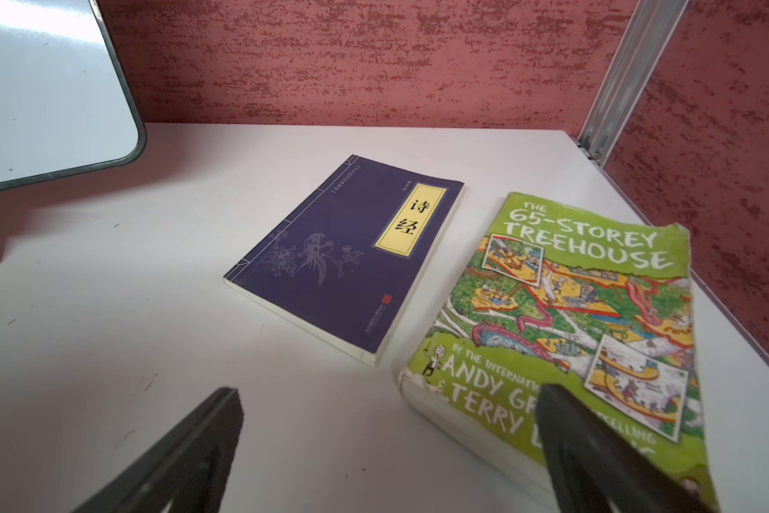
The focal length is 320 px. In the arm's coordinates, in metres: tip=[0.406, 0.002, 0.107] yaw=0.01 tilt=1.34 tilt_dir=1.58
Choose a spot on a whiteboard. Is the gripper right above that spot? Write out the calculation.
Whiteboard: at (36, 106)
Spot straight below the gripper: (387, 493)
Error right in the picture ≈ -0.257 m
Error up in the picture ≈ 0.186 m
Picture right, in the arm's axes = (cos(yaw), sin(yaw)) = (cos(0.01), sin(0.01)) = (1.000, 0.010)
Picture up, in the arm's axes = (-sin(yaw), cos(yaw)) = (-0.010, 1.000)
Move = error right × picture right + error up × picture up = -0.257 × (1.000, 0.010) + 0.186 × (-0.010, 1.000) = (-0.259, 0.183) m
Target = tip + move = (0.406, 0.002) + (-0.259, 0.183) = (0.147, 0.185) m
Distance to move = √((-0.259)² + 0.183²) = 0.317 m
Lined up (within 0.02 m)? 0.317 ≥ 0.02, so no
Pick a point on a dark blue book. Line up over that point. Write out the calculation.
Dark blue book: at (335, 268)
Spot straight below the gripper: (387, 493)
Error right in the picture ≈ -0.041 m
Error up in the picture ≈ 0.125 m
Picture right, in the arm's axes = (cos(yaw), sin(yaw)) = (cos(0.01), sin(0.01)) = (1.000, 0.010)
Picture up, in the arm's axes = (-sin(yaw), cos(yaw)) = (-0.010, 1.000)
Move = error right × picture right + error up × picture up = -0.041 × (1.000, 0.010) + 0.125 × (-0.010, 1.000) = (-0.042, 0.125) m
Target = tip + move = (0.406, 0.002) + (-0.042, 0.125) = (0.364, 0.127) m
Distance to move = √((-0.042)² + 0.125²) = 0.132 m
Already lined up (within 0.02 m)? 0.132 ≥ 0.02, so no
